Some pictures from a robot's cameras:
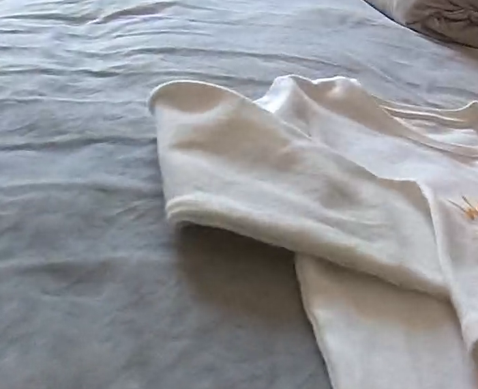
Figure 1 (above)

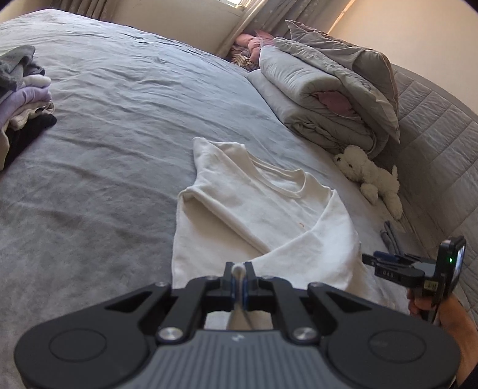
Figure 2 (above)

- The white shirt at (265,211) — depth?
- 0.306 metres.
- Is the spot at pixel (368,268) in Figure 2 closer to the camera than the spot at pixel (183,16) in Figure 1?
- Yes.
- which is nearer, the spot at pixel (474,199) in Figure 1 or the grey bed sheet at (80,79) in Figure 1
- The spot at pixel (474,199) in Figure 1.
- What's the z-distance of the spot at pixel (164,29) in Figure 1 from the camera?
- 0.530 metres.
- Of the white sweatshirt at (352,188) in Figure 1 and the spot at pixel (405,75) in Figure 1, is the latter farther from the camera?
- Yes.
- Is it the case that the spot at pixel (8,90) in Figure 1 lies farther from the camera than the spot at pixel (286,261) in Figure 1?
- Yes.
